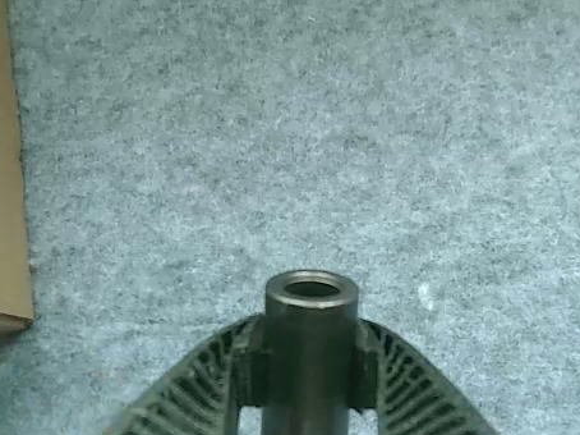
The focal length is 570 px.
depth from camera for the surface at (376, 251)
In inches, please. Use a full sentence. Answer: The scene depth at the surface at (376, 251) is 8.1 in.
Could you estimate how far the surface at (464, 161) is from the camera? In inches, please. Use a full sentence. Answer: The camera is separated from the surface at (464, 161) by 8.2 in.
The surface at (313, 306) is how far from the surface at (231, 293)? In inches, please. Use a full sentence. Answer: As the crow flies, the surface at (231, 293) to the surface at (313, 306) is 4.0 in.
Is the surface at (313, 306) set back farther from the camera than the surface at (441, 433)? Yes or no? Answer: yes
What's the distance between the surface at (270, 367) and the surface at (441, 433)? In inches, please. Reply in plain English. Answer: Straight-line distance, the surface at (270, 367) to the surface at (441, 433): 1.6 in.
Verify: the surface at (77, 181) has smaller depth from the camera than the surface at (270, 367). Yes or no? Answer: no
